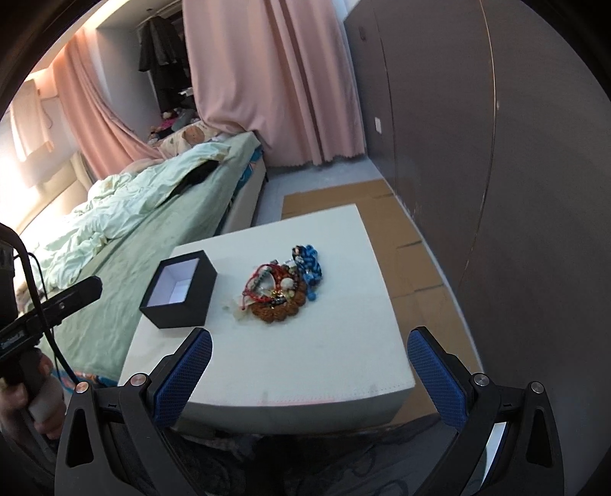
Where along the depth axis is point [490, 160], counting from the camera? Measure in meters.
0.39 meters
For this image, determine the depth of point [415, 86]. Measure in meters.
0.61 meters
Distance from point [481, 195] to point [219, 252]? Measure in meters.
0.65 meters
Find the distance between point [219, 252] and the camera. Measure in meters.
0.45 meters
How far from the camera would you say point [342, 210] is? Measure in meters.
0.46 meters
